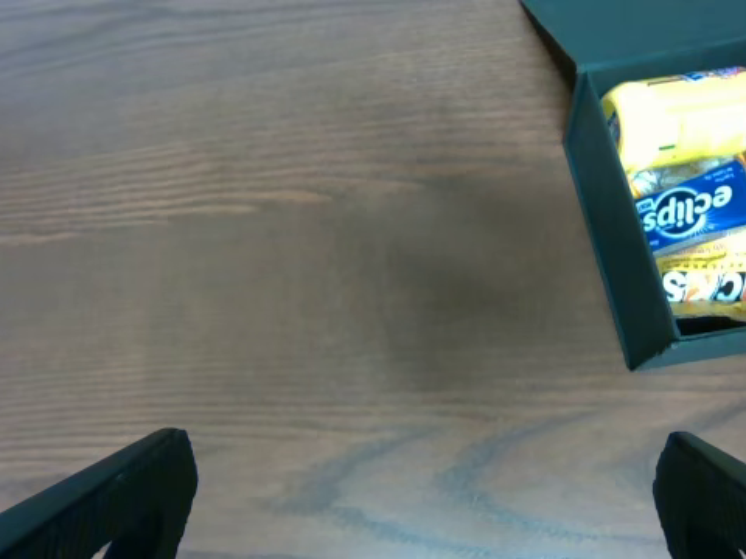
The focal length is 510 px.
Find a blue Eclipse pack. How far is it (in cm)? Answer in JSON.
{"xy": [704, 208], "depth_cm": 31.3}
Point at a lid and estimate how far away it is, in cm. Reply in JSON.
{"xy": [605, 30], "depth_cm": 34.9}
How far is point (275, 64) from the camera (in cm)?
45.7
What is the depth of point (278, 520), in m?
0.326
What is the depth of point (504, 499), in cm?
31.3
